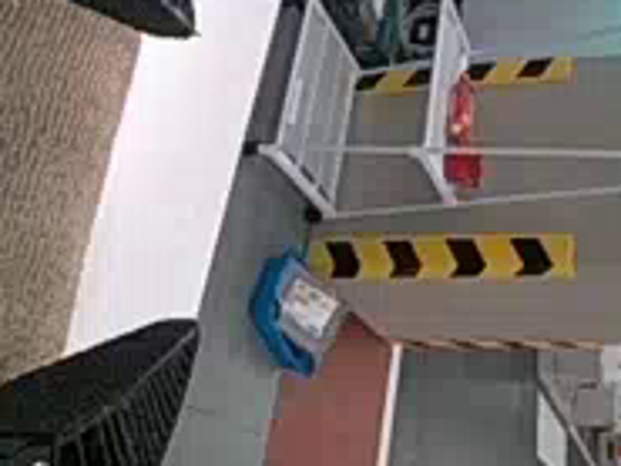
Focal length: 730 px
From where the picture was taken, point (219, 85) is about 15.5 inches away.
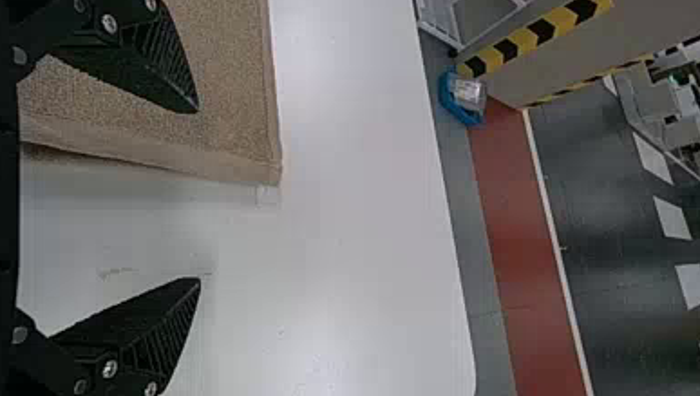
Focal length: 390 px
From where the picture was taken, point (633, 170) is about 196.3 inches away.
